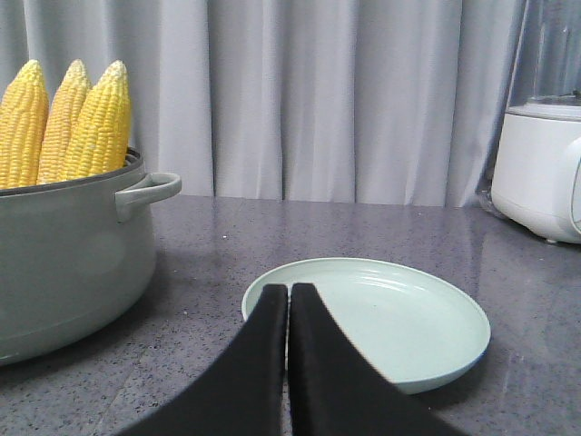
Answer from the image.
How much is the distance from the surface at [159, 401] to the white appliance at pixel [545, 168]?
approximately 53 centimeters
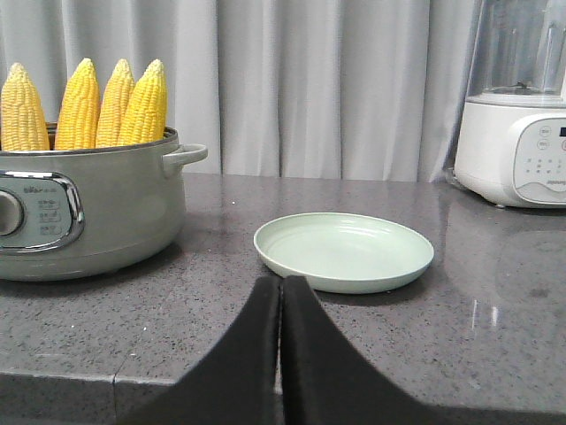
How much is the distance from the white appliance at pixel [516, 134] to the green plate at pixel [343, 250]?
approximately 35 centimeters
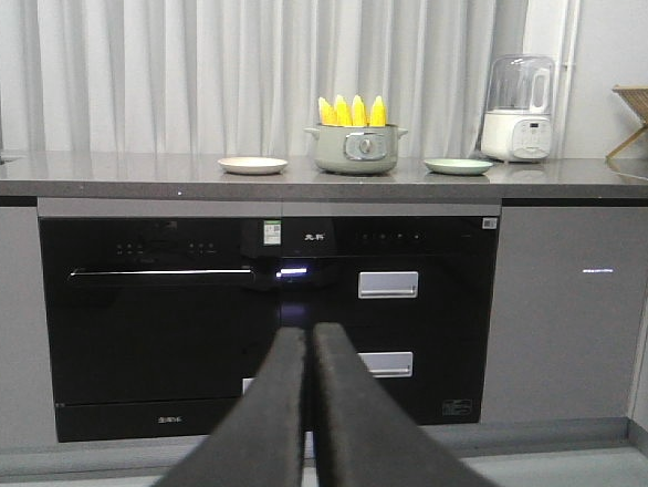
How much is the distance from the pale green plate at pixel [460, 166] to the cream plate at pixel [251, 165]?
approximately 60 centimeters
